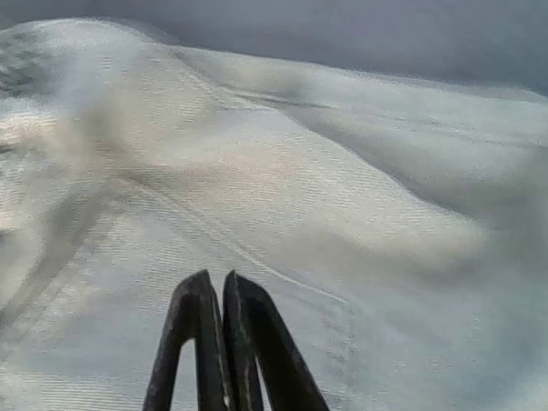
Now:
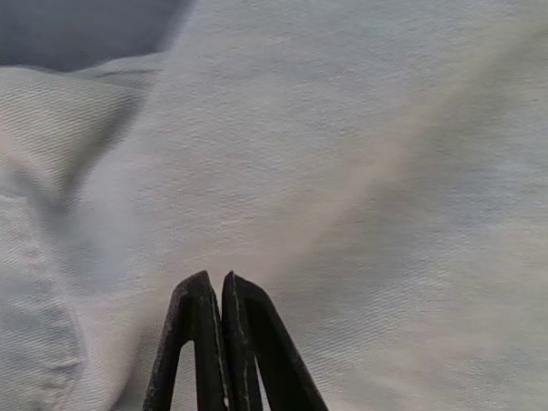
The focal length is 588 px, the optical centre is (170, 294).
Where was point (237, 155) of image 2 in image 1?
out of view
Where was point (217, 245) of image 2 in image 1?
out of view
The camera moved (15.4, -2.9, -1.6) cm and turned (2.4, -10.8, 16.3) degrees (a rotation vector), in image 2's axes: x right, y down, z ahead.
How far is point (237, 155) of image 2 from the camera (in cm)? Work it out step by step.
In image 1: out of view, so can't triangulate
Depth by eye ≈ 18.9 cm
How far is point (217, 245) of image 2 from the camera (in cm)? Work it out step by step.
In image 1: out of view, so can't triangulate
Depth by eye ≈ 19.7 cm
